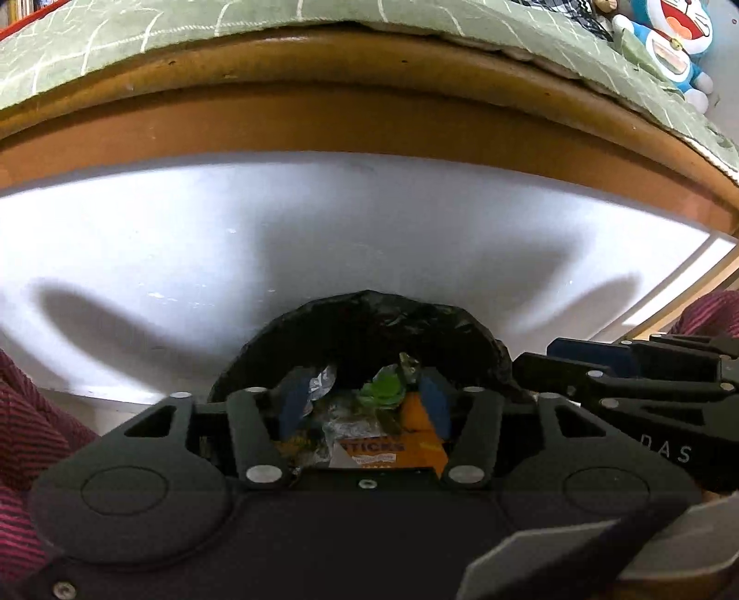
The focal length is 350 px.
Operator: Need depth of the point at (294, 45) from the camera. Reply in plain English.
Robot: It's about 0.099 metres away.
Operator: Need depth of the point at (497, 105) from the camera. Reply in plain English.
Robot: It's about 0.137 metres away.
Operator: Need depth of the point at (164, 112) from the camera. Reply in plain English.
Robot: It's about 0.124 metres away.
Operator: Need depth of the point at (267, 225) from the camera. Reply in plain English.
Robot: It's about 0.231 metres away.
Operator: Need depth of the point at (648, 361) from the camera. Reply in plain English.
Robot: It's about 0.131 metres away.
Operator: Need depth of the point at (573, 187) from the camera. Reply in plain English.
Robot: It's about 0.226 metres away.
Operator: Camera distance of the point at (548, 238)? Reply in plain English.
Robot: The depth is 0.277 metres.
